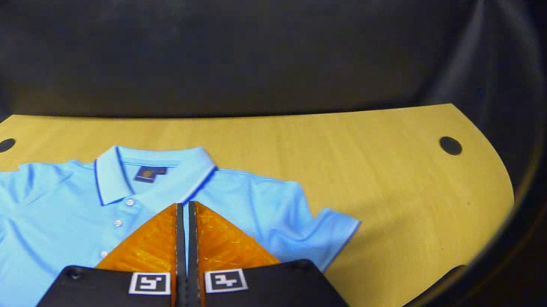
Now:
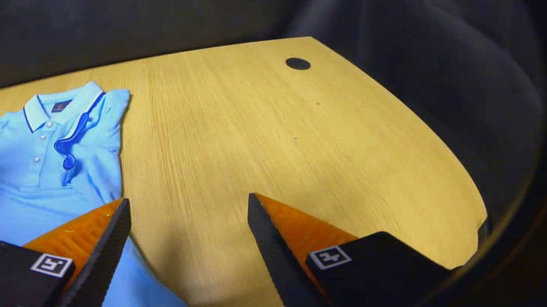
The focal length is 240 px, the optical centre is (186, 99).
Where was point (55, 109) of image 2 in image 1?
[140, 176]
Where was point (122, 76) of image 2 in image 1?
[239, 143]
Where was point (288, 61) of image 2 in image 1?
[441, 141]
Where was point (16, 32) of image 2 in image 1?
[97, 53]
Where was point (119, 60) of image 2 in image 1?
[238, 112]
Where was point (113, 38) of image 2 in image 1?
[236, 83]
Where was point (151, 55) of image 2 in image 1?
[281, 111]
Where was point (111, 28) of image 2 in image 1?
[235, 69]
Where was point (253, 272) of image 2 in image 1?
out of view
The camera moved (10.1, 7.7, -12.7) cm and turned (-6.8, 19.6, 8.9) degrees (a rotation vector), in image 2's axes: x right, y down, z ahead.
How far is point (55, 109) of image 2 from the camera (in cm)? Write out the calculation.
Match in image 1: (140, 176)
Lens distortion: too large to triangulate
Depth ≈ 41.6 cm
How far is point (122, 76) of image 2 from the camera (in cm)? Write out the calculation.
Match in image 1: (239, 143)
Lens distortion: too large to triangulate
Depth ≈ 48.6 cm
